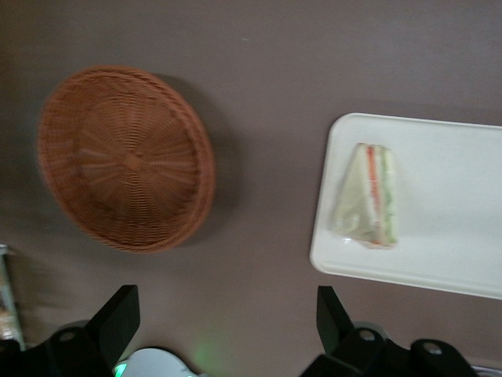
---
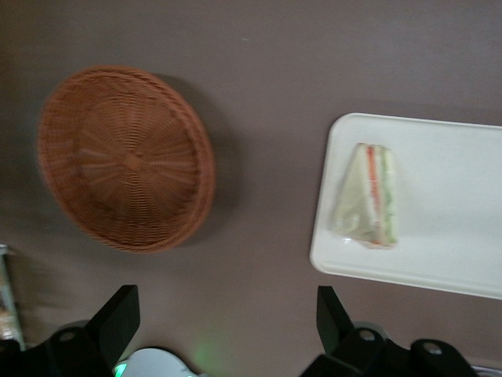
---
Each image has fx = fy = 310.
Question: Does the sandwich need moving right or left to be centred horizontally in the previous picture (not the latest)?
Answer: left

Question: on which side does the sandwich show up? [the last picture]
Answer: right

